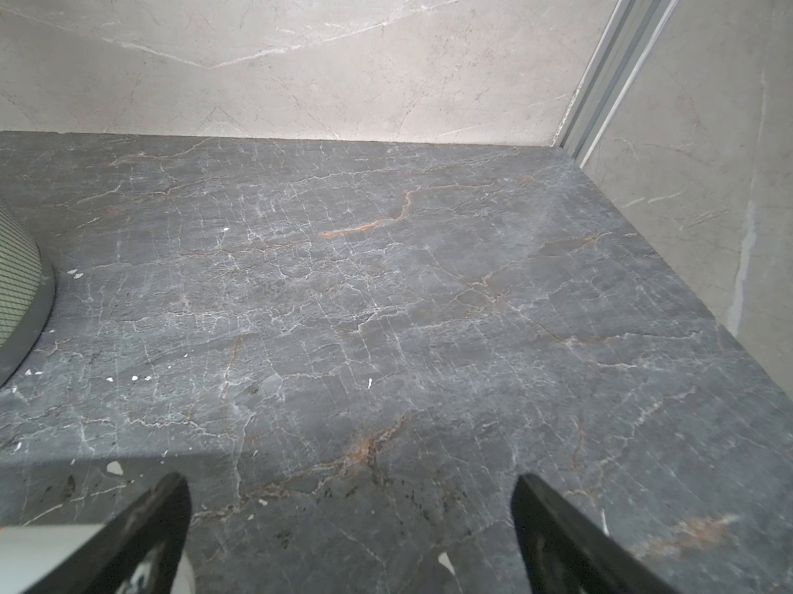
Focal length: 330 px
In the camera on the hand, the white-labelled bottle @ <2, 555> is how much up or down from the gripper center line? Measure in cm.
1.5 down
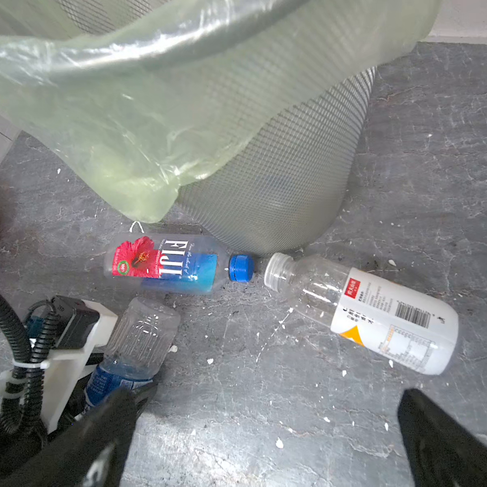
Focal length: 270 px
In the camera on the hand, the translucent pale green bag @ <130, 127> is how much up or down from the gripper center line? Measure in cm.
7.8 up
